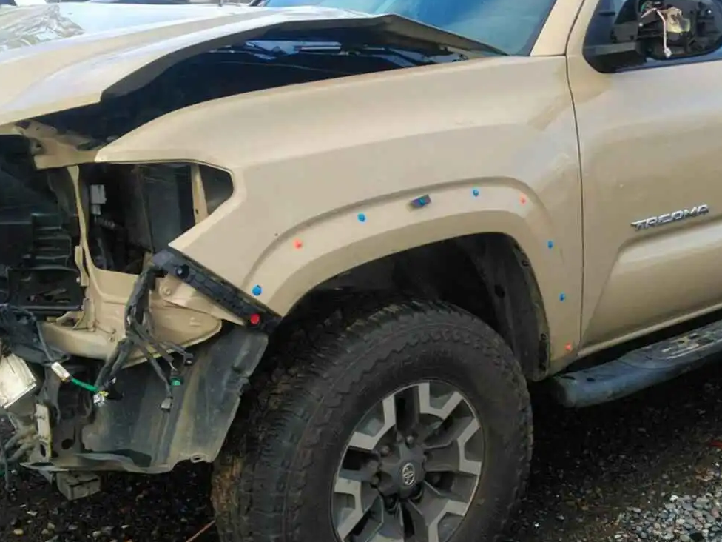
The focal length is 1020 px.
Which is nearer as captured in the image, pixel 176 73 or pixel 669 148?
pixel 176 73

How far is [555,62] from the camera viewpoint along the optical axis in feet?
9.65

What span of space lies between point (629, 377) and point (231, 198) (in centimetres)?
151

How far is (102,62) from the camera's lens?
238 centimetres

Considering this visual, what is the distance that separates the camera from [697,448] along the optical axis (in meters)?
3.84

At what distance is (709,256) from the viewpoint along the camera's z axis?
3438 mm

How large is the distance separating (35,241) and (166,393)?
525mm

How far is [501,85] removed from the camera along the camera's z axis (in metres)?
2.81

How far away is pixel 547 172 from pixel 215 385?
1109mm

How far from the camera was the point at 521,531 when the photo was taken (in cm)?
330

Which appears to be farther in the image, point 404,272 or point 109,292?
point 404,272

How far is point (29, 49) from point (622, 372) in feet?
6.48

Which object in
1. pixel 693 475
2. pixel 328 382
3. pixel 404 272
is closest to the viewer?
pixel 328 382

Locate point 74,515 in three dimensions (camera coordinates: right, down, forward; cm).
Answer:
(-98, 84, 354)

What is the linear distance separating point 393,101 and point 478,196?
1.11 feet

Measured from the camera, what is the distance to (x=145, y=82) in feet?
7.53

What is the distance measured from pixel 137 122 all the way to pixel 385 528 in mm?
1223

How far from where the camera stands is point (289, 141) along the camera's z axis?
2.42m

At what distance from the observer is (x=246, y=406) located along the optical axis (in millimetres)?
2591

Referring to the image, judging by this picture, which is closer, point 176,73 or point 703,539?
point 176,73

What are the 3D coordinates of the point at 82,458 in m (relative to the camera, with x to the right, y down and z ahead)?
(-0.67, 0.45, 2.50)

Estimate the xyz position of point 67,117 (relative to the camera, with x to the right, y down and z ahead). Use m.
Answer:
(-0.67, -0.35, 2.40)

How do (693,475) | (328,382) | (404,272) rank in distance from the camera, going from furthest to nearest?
(693,475) → (404,272) → (328,382)
